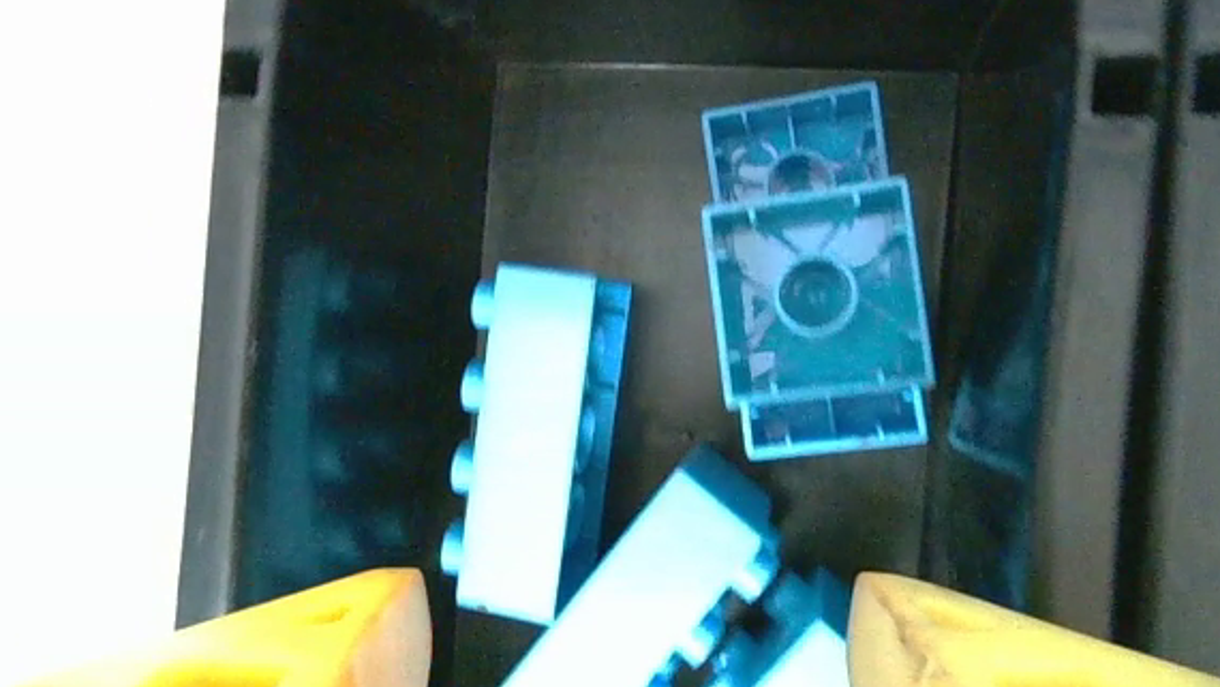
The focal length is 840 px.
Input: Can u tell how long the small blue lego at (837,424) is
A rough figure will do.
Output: I make the small blue lego at (837,424) about 0.03m.
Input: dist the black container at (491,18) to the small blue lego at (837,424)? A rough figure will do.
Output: Best guess: 0.10m.
